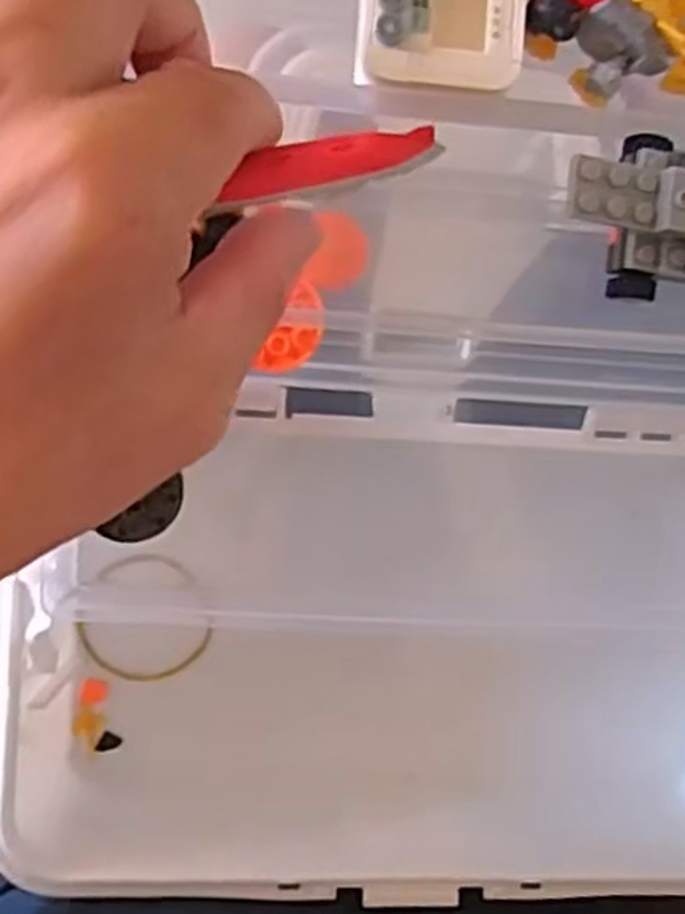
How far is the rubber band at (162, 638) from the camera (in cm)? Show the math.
Edge pixels: (75, 628), (213, 629)
Actual size ≈ 5.3 cm
Apparent size = √((213 - 75)² + (629 - 628)²) = 138 px
Focal length ≈ 1000 px
Depth = focal length × actual size / apparent size = 1000 × 5.3 / 138 = 38.4 cm
